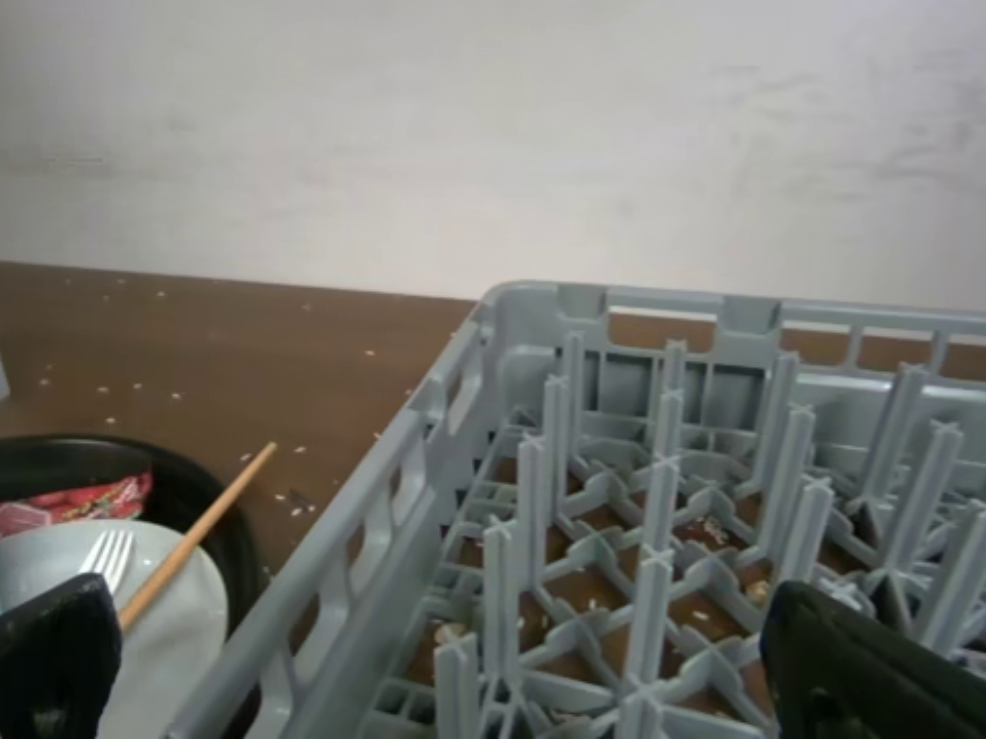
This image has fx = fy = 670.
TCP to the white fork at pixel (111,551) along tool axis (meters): 0.201
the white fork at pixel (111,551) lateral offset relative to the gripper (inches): left 6.6
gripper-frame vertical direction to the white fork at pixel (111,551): down
